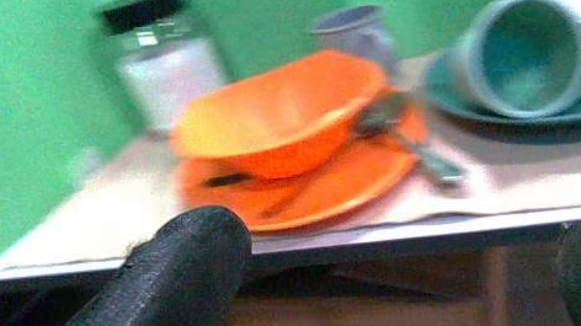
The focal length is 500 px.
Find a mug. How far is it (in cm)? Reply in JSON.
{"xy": [524, 60], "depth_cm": 38.3}
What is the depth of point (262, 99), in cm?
48.7
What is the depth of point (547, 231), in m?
0.30
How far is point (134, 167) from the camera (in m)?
0.54
